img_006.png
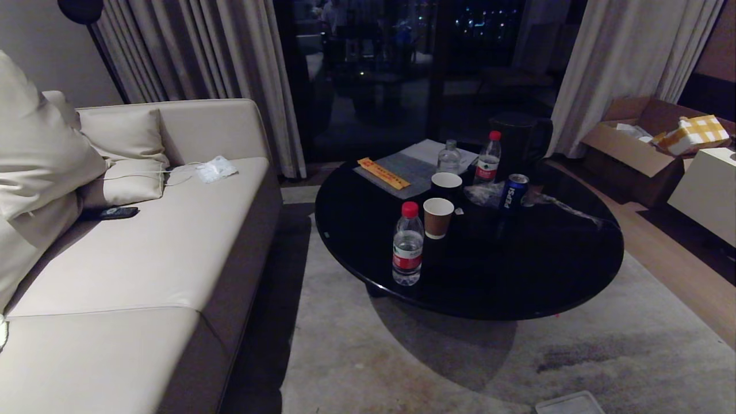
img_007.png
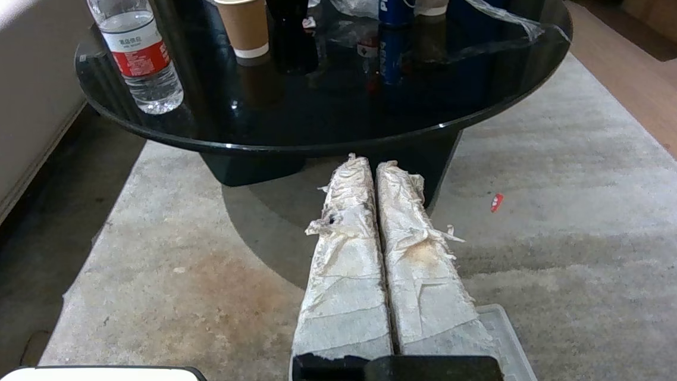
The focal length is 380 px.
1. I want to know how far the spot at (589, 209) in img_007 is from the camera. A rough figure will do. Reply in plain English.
That's 926 mm.
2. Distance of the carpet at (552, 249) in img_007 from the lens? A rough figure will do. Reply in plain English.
I'd say 852 mm.
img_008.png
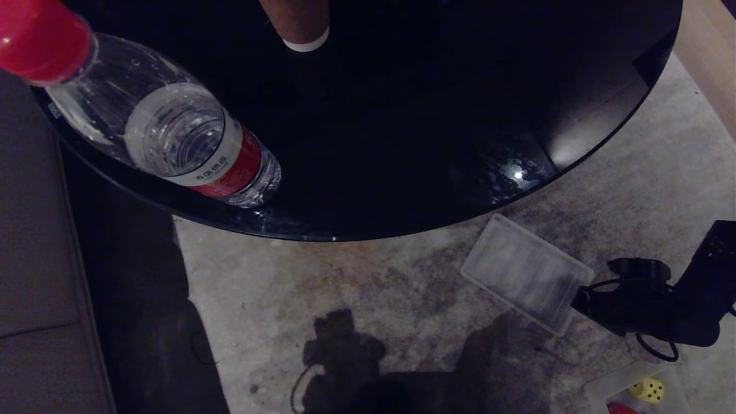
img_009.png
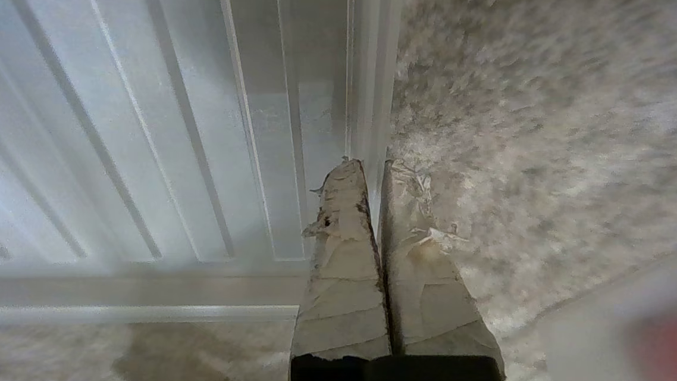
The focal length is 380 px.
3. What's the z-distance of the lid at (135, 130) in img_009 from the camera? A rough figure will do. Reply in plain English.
That's 146 mm.
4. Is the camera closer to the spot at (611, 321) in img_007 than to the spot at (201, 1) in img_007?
yes
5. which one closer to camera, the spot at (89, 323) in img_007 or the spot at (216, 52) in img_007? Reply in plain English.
The closer one is the spot at (216, 52) in img_007.
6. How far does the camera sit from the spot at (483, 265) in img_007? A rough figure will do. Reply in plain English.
833 mm or so.
